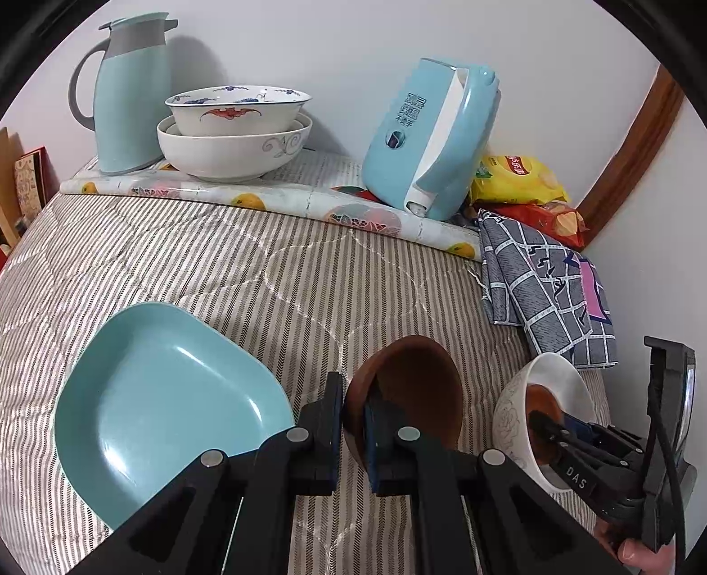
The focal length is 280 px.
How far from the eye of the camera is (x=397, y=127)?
0.919 feet

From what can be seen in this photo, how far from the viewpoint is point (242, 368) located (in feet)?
0.470

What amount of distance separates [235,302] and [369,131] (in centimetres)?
34.2

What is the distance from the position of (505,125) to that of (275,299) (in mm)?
456

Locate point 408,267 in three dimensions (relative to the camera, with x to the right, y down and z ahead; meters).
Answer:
(0.059, -0.022, 0.289)

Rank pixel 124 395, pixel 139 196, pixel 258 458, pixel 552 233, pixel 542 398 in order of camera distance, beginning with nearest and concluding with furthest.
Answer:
pixel 258 458 → pixel 124 395 → pixel 542 398 → pixel 139 196 → pixel 552 233

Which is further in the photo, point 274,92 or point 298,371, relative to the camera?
point 274,92

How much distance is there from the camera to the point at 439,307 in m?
0.268

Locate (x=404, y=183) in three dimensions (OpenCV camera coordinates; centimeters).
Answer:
(5.9, -12.1, 30.3)

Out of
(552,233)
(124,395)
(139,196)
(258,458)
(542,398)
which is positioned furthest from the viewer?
(552,233)

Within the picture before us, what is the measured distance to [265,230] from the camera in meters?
0.268

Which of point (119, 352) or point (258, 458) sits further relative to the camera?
point (119, 352)

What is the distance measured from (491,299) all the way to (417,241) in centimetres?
10.7

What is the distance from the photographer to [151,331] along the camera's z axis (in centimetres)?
14.2

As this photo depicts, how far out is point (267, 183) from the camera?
295 millimetres

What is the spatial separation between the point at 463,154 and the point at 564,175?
40.3 centimetres

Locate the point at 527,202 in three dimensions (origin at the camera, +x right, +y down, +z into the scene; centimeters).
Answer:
(26.4, -13.5, 34.8)

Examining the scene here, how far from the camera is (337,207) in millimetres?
280

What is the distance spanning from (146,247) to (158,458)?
0.646ft

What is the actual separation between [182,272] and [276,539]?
23.3 centimetres

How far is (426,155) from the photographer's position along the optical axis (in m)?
0.266

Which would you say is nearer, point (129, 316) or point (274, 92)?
point (129, 316)

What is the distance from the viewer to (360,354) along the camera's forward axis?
0.696 ft
